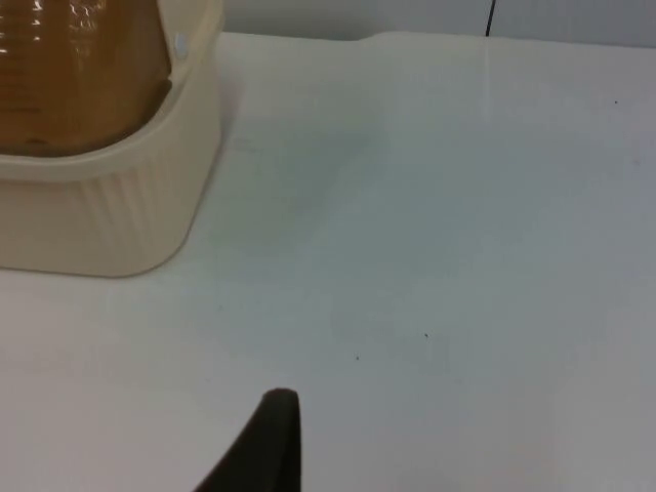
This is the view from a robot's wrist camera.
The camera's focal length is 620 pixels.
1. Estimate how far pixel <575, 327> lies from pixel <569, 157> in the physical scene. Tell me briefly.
The distance is about 20.0 centimeters.
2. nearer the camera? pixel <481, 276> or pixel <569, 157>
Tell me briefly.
Pixel <481, 276>, by the look of it.
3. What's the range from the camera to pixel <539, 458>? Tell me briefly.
Looks like 41.2 centimeters.
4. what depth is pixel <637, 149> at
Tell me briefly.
Around 60.9 centimeters.
